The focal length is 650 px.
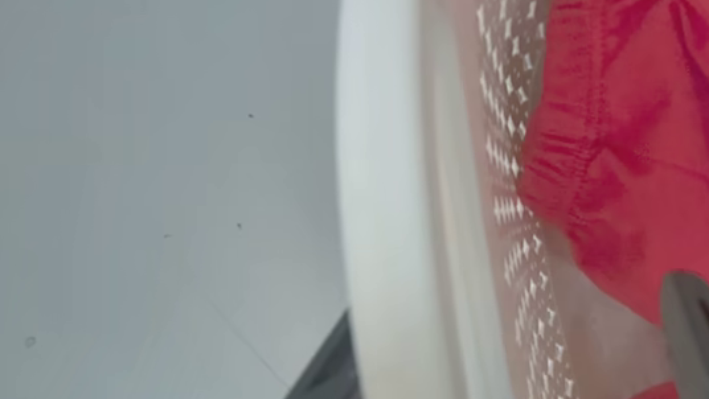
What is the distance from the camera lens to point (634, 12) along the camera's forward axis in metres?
0.163

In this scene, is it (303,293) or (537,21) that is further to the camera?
(303,293)

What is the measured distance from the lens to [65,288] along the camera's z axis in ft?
0.919

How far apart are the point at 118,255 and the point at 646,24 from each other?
0.689 ft

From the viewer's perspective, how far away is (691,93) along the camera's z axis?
6.27 inches

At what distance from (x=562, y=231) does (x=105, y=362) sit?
0.186m

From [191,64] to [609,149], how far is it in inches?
6.60

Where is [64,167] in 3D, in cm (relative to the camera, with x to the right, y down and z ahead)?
(-10.5, -1.1, 28.1)

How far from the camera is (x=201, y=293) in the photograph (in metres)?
0.269

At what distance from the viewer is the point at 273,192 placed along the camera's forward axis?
0.263m

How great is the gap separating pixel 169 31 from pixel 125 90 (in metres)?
0.028

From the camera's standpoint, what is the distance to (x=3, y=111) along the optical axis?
0.286 metres

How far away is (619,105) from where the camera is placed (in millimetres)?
165

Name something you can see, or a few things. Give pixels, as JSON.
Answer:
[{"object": "white plastic side handle", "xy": [381, 177]}]

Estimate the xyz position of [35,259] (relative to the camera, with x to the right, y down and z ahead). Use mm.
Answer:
(-116, 23, 283)

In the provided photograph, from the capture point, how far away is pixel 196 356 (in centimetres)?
26.8

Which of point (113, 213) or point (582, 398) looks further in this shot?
point (113, 213)
